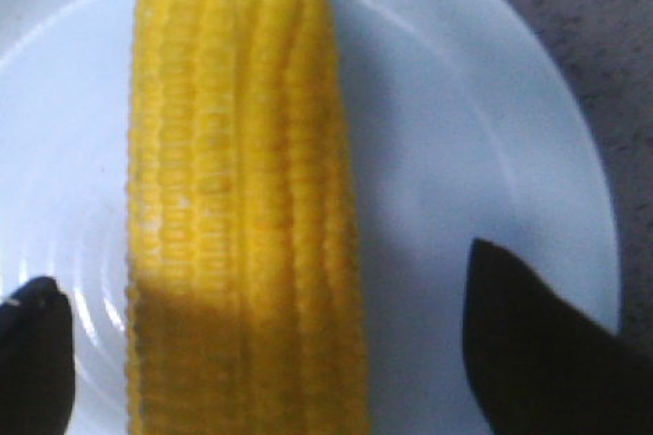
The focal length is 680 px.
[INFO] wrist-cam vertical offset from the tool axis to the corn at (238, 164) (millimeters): up 21
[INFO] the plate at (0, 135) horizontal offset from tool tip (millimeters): left 70
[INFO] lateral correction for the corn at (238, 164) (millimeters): left 7
